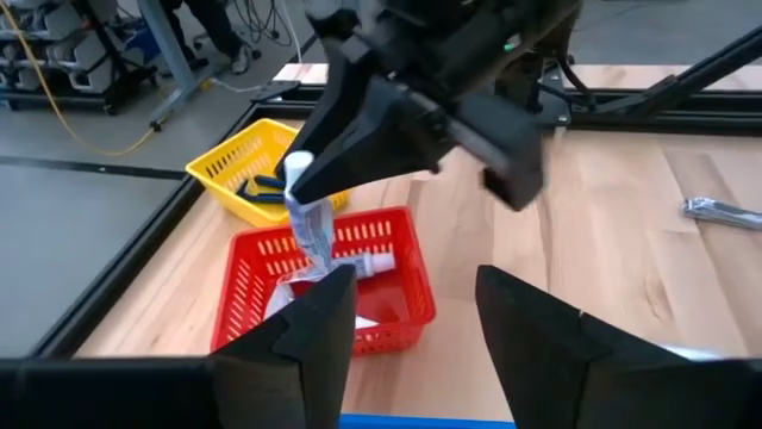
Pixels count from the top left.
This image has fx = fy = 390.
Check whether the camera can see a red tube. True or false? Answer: false
